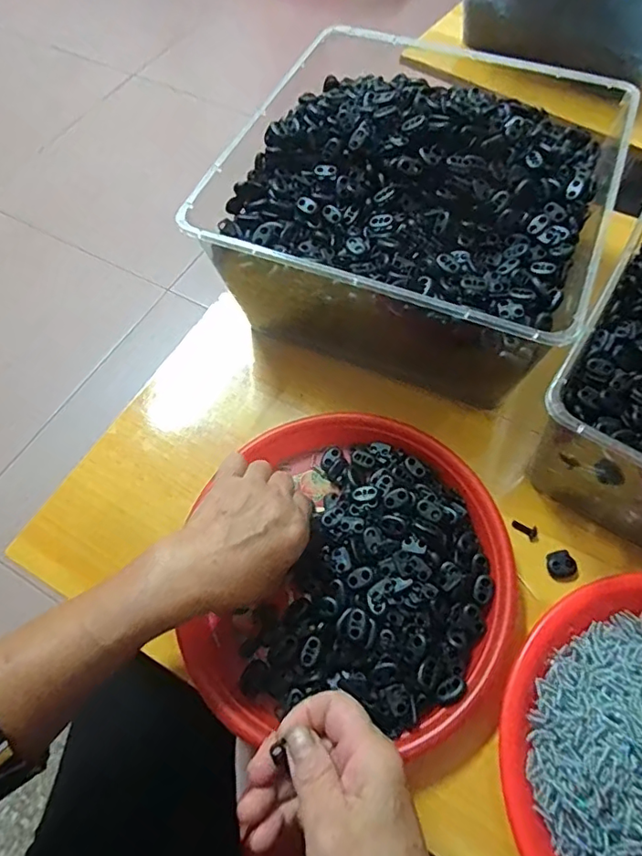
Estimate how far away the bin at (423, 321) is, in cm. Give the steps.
Endpoints: (178, 208), (586, 313)
Physical size ≈ 37.5 cm
Size in the image = √((586 - 178)² + (313 - 208)²) = 421 px
Focal length ≈ 540 px
Distance from the camera = focal length × physical size / size in the image = 540 × 37.5 / 421 = 48.1 cm
